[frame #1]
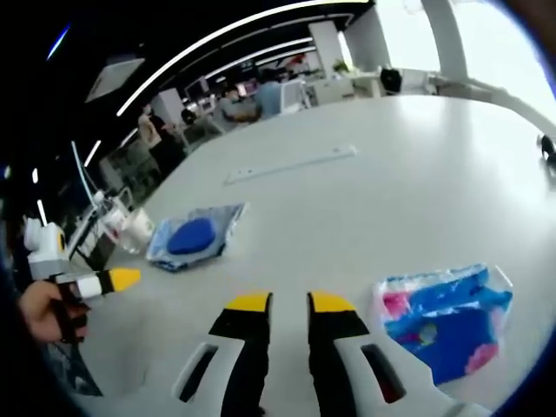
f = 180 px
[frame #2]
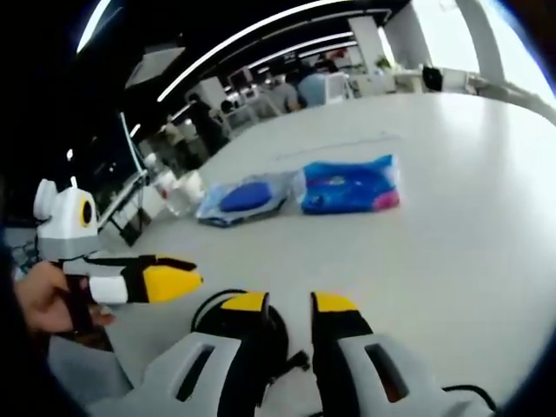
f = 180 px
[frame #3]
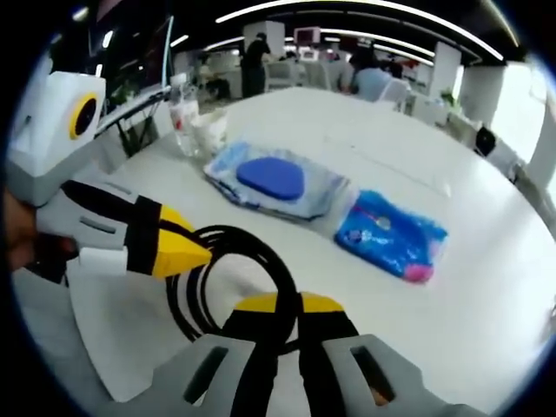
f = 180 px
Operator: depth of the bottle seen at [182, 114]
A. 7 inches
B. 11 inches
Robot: B. 11 inches
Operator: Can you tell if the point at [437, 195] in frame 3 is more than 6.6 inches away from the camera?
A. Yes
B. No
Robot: A. Yes
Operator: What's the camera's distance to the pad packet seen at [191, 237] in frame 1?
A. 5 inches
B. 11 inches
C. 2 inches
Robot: B. 11 inches
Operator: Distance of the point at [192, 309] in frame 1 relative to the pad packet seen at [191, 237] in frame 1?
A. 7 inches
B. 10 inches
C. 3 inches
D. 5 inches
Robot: D. 5 inches
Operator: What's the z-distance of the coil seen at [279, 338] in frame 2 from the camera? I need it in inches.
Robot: 5 inches
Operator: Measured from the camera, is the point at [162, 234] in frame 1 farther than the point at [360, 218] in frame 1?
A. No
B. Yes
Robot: B. Yes
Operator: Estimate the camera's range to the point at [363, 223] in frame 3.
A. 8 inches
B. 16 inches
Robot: A. 8 inches
